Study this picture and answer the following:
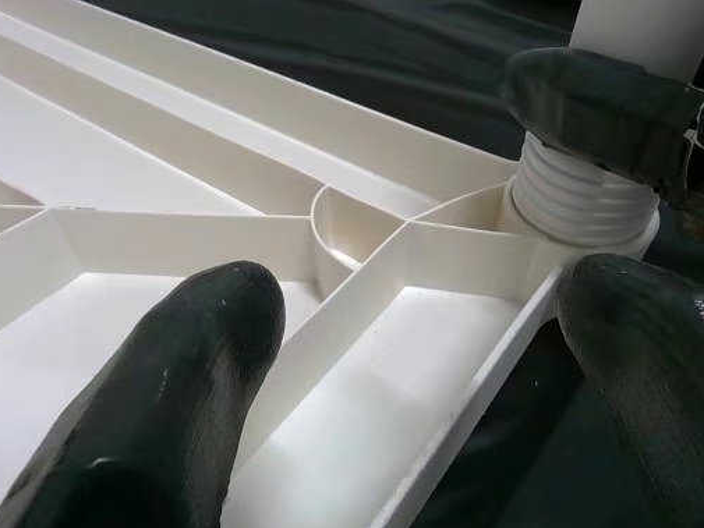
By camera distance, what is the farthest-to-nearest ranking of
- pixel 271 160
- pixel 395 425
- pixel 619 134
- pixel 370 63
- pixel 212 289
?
pixel 370 63
pixel 271 160
pixel 395 425
pixel 619 134
pixel 212 289

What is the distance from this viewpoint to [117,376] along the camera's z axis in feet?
0.214

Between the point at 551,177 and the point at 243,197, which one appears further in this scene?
the point at 243,197

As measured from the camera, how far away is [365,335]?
0.186 metres

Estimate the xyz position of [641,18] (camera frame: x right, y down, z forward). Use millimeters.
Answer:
(70, -59, 132)

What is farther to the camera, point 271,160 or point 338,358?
point 271,160

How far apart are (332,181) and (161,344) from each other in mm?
187

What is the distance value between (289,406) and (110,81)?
0.249m

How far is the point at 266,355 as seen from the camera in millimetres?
93

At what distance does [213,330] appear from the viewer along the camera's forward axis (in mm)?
75

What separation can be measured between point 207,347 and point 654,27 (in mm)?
128

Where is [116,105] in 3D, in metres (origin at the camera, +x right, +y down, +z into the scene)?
(-0.114, -0.077, 0.279)

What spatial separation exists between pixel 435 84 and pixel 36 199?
0.216 m

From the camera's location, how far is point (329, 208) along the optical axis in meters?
0.209

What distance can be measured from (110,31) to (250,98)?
0.389ft

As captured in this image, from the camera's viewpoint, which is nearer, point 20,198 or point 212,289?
point 212,289

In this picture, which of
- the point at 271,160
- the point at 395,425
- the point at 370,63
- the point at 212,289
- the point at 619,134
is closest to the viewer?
the point at 212,289

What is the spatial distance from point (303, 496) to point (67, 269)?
0.122m

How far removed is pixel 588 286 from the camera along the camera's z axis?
3.50 inches

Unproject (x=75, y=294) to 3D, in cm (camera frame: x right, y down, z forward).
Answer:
(-9.8, 1.1, 20.6)

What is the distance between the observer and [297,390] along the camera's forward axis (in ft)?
0.548

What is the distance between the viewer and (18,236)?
19.1 centimetres

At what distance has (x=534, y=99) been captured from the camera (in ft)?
0.507
